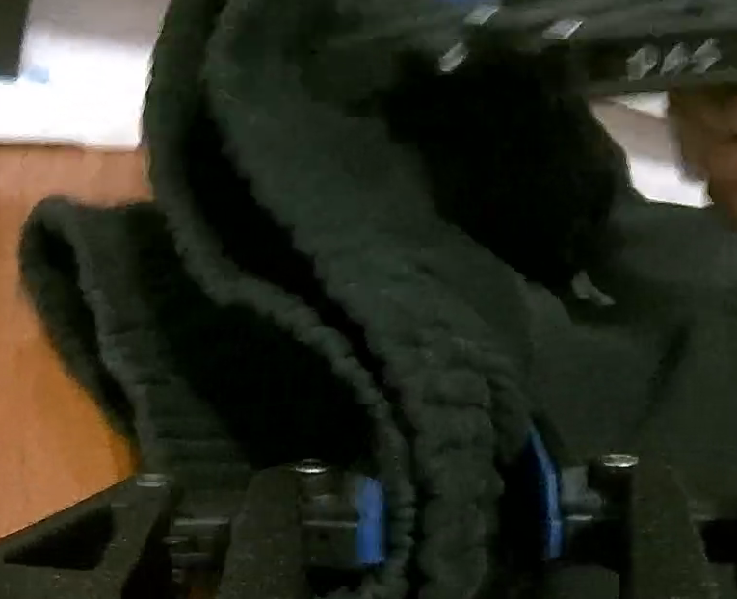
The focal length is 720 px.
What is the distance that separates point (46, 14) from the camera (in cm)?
36.8

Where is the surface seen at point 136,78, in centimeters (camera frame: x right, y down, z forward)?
(-14.5, -13.1, 41.1)

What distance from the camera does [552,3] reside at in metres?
0.174

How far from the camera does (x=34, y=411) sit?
195mm

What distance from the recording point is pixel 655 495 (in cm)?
8.6

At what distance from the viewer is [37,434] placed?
188 mm

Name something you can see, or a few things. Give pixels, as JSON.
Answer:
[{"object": "black ribbed knit garment", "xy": [335, 217]}]

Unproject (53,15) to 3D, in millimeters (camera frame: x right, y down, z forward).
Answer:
(-189, -160, 370)

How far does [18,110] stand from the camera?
1.027ft

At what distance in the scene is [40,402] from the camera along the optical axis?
0.654 ft

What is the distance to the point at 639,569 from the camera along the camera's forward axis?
2.75 inches
